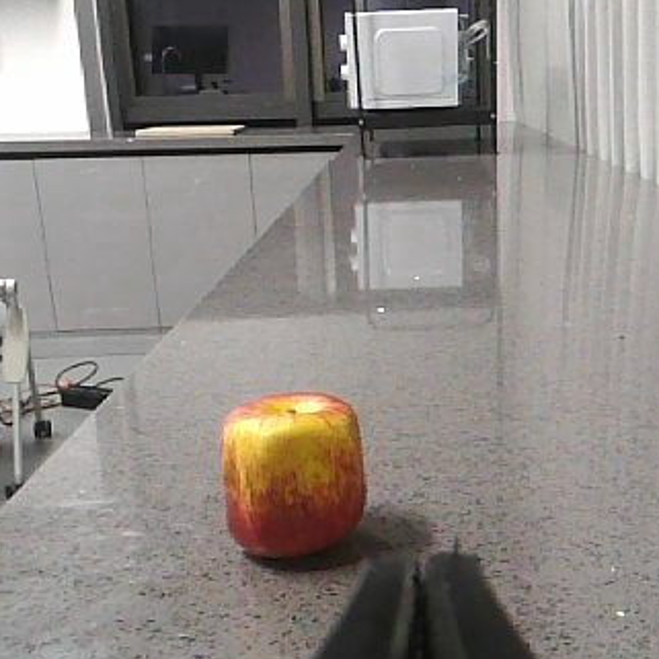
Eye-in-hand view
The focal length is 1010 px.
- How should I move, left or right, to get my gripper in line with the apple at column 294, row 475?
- Left
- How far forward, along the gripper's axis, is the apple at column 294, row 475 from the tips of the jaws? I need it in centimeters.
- 28.6 cm
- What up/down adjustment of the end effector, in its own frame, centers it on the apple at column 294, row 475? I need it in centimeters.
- Down by 12.4 cm
